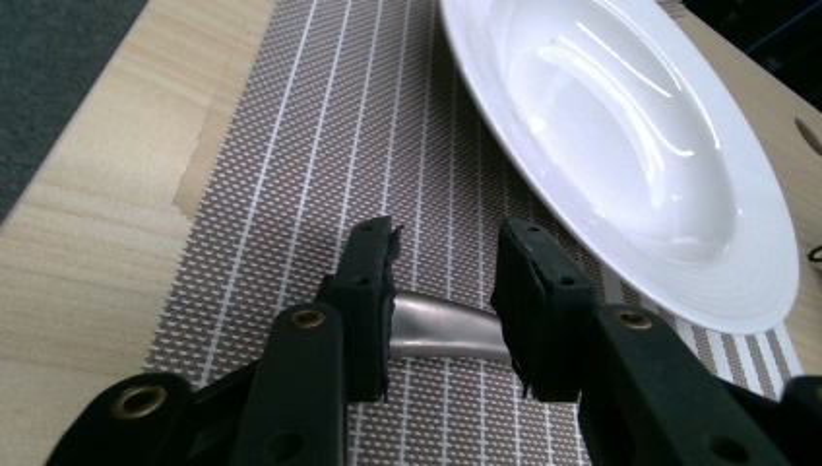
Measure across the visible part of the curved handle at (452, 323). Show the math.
Real size: about 1.3 cm
Edge pixels: (450, 356), (454, 302)
Size in the image = sqrt((454 - 450)^2 + (356 - 302)^2) = 54 px
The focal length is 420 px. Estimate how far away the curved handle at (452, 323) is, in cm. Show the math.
Depth = focal length * real size / size in the image = 420 * 1.3 / 54 = 10.1 cm
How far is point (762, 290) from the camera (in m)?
0.169
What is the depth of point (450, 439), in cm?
11.5
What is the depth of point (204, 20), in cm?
13.2
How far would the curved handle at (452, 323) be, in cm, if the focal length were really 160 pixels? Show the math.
Depth = focal length * real size / size in the image = 160 * 1.3 / 54 = 3.9 cm
